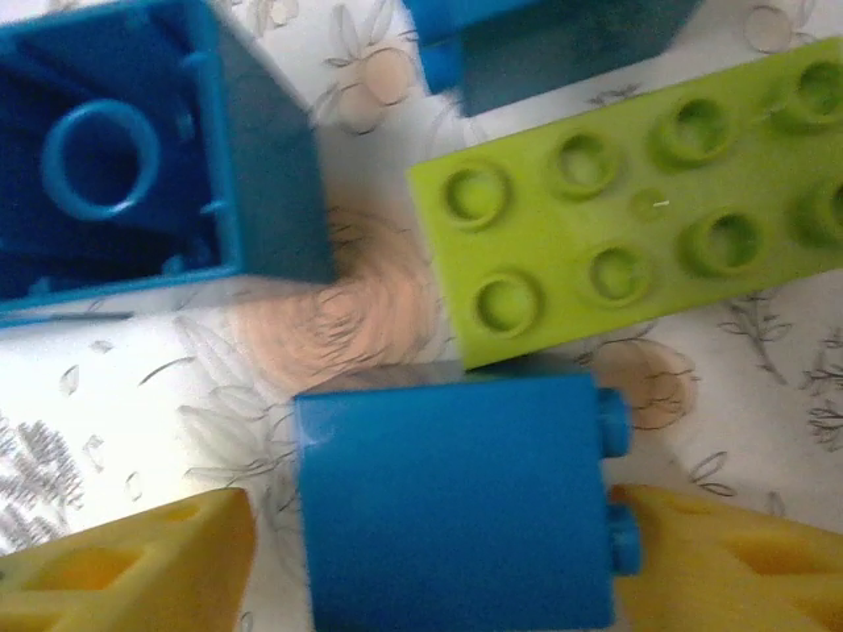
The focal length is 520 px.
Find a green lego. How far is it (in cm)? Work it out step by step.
Pixel: (692, 194)
Edge pixels: (623, 102), (685, 307)
Span in pixels = sqrt((685 - 623)^2 + (307 - 102)^2) = 214 px
Physical span ≈ 3.0 cm
Depth = focal length * physical span / span in pixels = 520 * 3.0 / 214 = 7.3 cm
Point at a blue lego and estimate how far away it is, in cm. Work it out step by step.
Pixel: (457, 514)
Edge pixels: (301, 508), (604, 490)
Span in pixels = sqrt((604 - 301)^2 + (508 - 490)^2) = 304 px
Physical span ≈ 3.8 cm
Depth = focal length * physical span / span in pixels = 520 * 3.8 / 304 = 6.5 cm
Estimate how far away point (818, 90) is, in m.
0.070
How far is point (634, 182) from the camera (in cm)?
7.4
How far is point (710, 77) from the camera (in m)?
0.070
